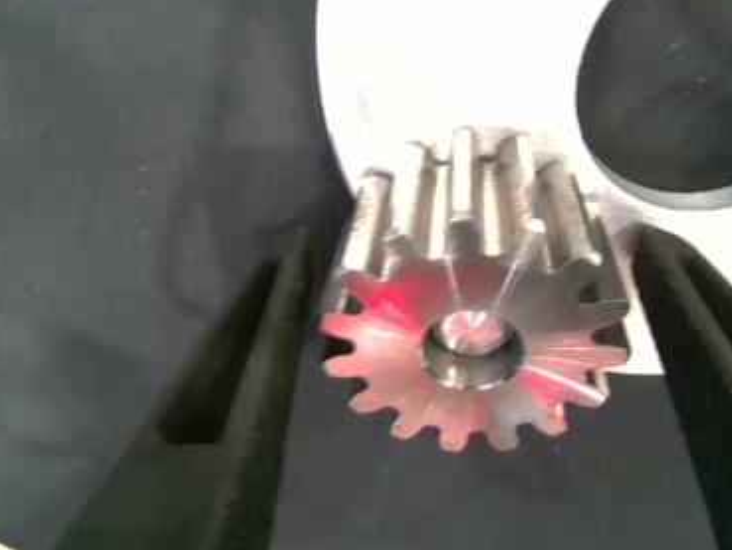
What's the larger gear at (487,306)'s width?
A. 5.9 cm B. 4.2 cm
B
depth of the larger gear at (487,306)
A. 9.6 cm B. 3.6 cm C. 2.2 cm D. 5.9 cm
A
